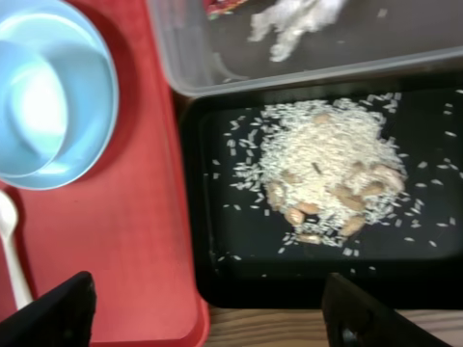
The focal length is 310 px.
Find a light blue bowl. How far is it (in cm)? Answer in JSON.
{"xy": [9, 106], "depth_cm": 32.2}
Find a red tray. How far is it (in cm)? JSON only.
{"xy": [102, 226], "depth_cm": 32.9}
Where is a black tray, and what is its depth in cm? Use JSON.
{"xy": [456, 275], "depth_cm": 27.4}
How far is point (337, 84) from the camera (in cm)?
25.0
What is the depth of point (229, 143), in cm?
29.1
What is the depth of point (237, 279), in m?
0.310
